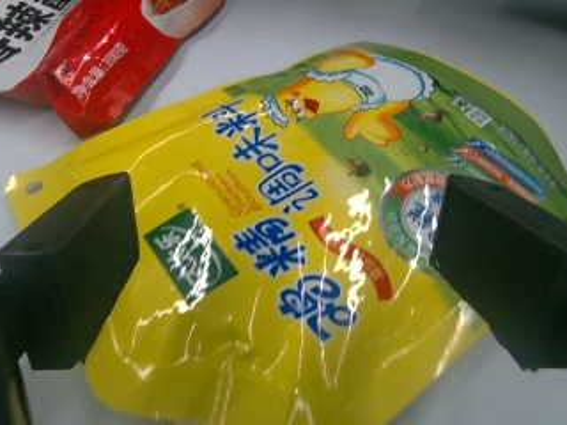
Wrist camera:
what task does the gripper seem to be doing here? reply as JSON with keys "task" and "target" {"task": "likely approaching to pick up an item", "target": "bag of chicken bouillon"}
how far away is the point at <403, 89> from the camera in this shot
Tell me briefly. 175 millimetres or so.
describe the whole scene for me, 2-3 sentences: A shiny yellow and green bag of granulated chicken bouillon with a cartoon chicken on it lies on a pale surface. Two black gripper fingers come in from the left and right sides of the frame. Part of a red and white package shows in the top left corner.
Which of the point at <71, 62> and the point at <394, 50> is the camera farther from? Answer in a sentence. The farther one is the point at <394, 50>.
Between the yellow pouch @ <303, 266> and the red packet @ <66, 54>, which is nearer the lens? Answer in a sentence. I'd say the yellow pouch.
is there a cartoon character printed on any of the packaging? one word Yes
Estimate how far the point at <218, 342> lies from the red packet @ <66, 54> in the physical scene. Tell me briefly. Just about 148 millimetres.
